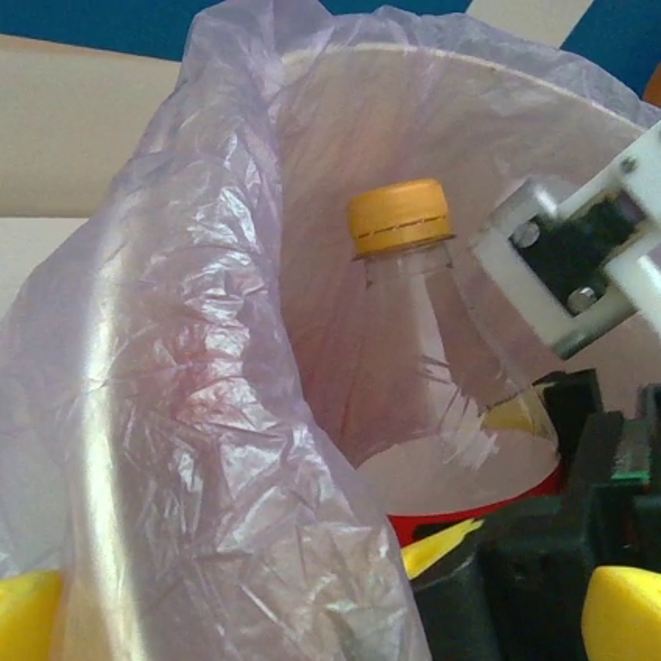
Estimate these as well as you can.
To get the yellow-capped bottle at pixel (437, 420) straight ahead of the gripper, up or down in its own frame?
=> down
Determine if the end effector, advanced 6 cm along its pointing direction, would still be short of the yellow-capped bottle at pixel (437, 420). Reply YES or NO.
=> YES
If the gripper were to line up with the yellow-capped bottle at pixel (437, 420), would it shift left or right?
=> right
